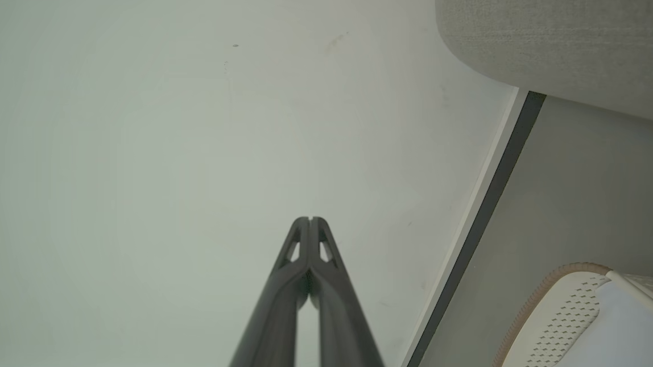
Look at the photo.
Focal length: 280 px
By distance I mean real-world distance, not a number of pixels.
From the spot at pixel [62, 182] to the spot at pixel [178, 58] it is 0.36 m.
From where the picture was taken, the spot at pixel [125, 290] is about 0.66 m away.
The spot at pixel [333, 174] and the spot at pixel [249, 79] sit about 0.24 m from each other.
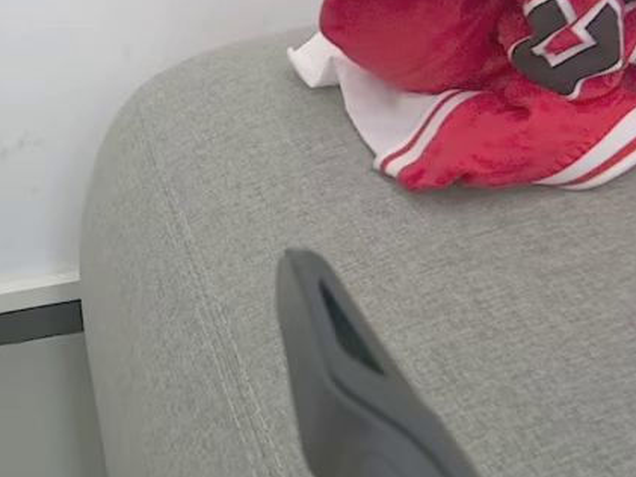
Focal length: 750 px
From the spot at pixel [299, 196] to the spot at pixel [626, 200] it is 0.11 m.
From where the picture was taken, the spot at pixel [626, 200] is about 0.29 m away.
The spot at pixel [186, 266] and the spot at pixel [251, 136] sit about 0.07 m from each other.
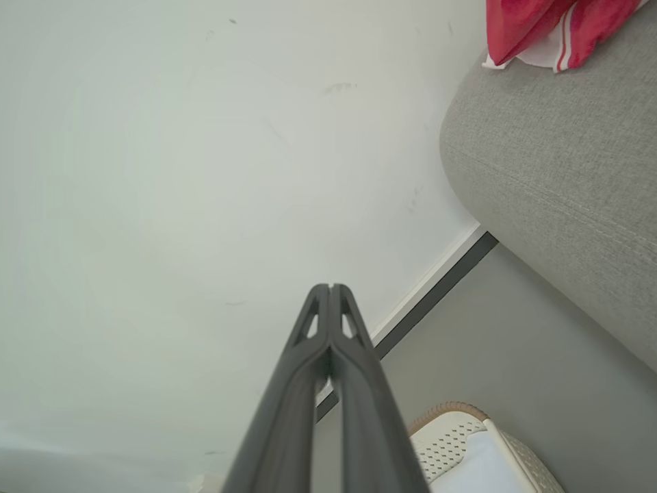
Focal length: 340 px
From the spot at pixel [569, 234] to the spot at pixel [24, 112] it is 0.68 m.
From where the picture was taken, the spot at pixel [126, 380] is about 0.72 m away.
The spot at pixel [126, 380] and the spot at pixel [121, 118] sit about 0.56 m from each other.
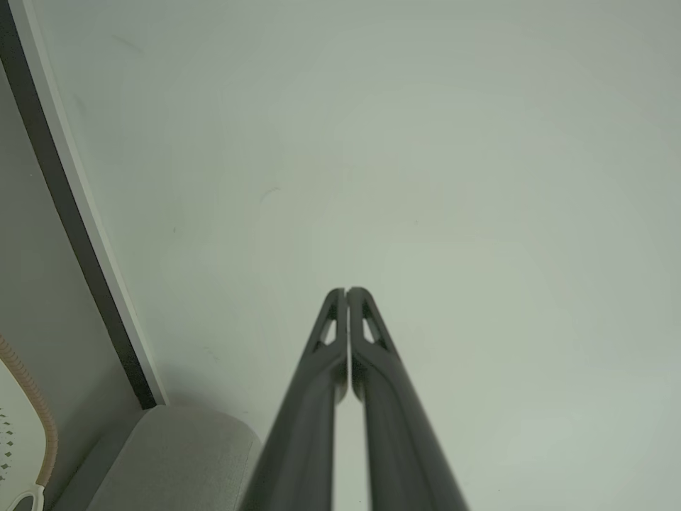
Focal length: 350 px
From the spot at pixel [350, 279] to the spot at pixel [186, 191] it is 0.32 m.
From where the picture was taken, the spot at pixel [186, 191] is about 0.58 m away.
The spot at pixel [363, 142] and the spot at pixel [374, 80] sit about 0.09 m from each other.
